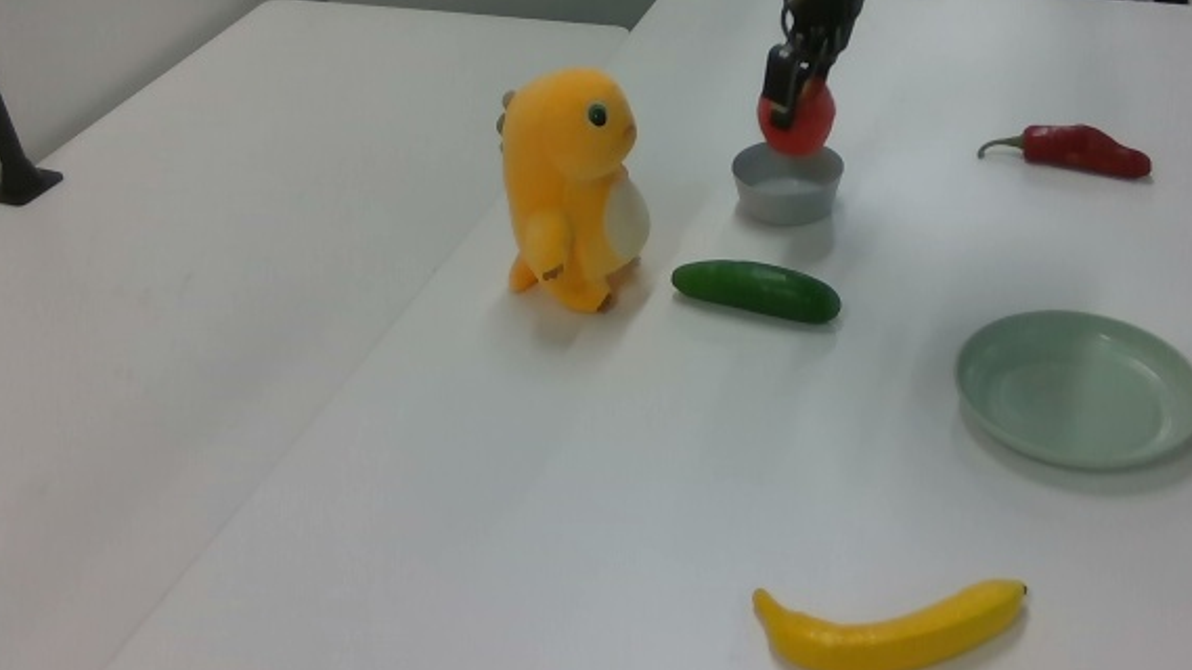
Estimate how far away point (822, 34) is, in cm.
120.3
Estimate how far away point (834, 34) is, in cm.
122.4
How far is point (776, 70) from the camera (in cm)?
119.4
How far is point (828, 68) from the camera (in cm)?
128.1
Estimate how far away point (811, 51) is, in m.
1.206
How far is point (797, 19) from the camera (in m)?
1.182
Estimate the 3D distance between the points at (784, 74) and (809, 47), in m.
0.036
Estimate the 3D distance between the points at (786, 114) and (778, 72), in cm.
6.5
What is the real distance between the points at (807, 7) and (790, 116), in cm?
12.3
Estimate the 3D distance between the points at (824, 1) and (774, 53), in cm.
6.5
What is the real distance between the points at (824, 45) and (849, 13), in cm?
4.2
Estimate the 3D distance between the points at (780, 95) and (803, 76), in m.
0.030
